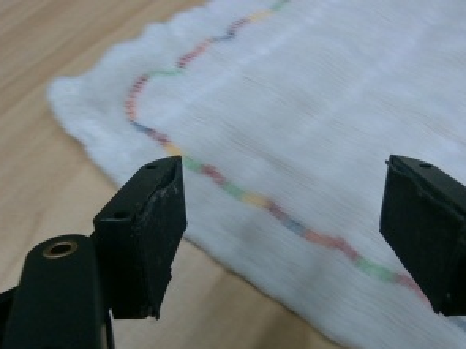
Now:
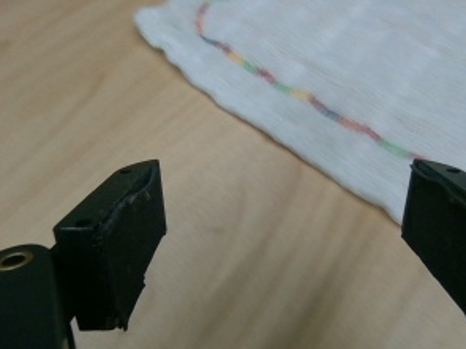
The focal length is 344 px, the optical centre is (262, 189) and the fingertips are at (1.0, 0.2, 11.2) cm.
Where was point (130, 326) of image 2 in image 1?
out of view
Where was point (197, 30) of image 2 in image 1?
[128, 114]
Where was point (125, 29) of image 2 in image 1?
[37, 115]
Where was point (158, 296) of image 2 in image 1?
out of view
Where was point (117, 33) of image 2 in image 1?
[24, 118]
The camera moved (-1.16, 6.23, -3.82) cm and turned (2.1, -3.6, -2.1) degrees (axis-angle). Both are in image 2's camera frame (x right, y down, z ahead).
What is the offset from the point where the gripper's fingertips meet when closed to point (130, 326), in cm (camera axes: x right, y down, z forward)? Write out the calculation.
Same point in image 1: out of view, so can't triangulate
Depth by eye ≈ 12.4 cm
Right of the camera = (x − centre x) × depth / focal length = (130 − 262) × 12.4 / 344 = -4.8 cm
Down from the camera = (y − centre y) × depth / focal length = (326 − 189) × 12.4 / 344 = 4.9 cm
From the fingertips = (right, down, depth) − fingertips = (-4.8, 4.9, 12.4) − (1.0, 0.2, 11.2) = (-5.8, 4.7, 1.2) cm
Would closing now pinch that exact spot? no
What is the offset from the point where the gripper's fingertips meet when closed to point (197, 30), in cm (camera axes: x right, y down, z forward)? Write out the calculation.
Same point in image 1: (128, 114)
Lens distortion: small
Without the rotation = (128, 114) rotated by (-2.1, 3.6, 2.1) degrees = (156, 124)
Parallax in y = 124 − 30 = 94 px
Pixels from centre = 124 − 189 = -65 px
Depth = (focal length × move down − pixels from centre × move ahead) / parallax = (344 × 6.23 − (-65) × (-3.82)) / 94 = (2143.12 − 248.3) / 94 = 1894.82 / 94 = 20.2 cm
Right of the camera = (x − centre x) × depth / focal length = (197 − 262) × 20.2 / 344 = -3.8 cm
Down from the camera = (y − centre y) × depth / focal length = (30 − 189) × 20.2 / 344 = -9.3 cm
From the fingertips = (right, down, depth) − fingertips = (-3.8, -9.3, 20.2) − (1.0, 0.2, 11.2) = (-4.8, -9.5, 9.0) cm
Would closing now pinch that exact spot? no
